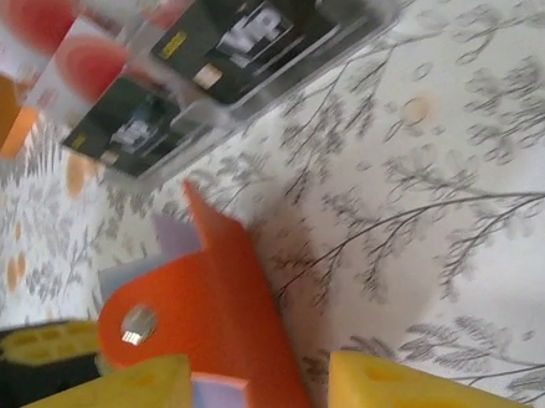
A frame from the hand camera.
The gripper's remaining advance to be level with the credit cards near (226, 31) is 132 mm.
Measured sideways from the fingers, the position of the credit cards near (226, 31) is 11 mm to the left.
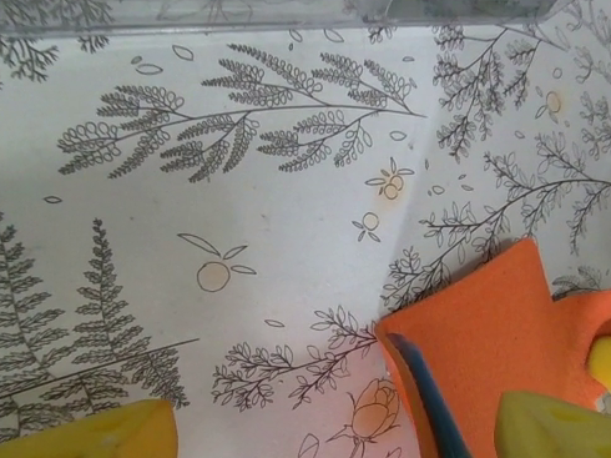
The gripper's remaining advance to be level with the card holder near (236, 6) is 78 mm.
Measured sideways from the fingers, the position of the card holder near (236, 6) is 27 mm to the left.
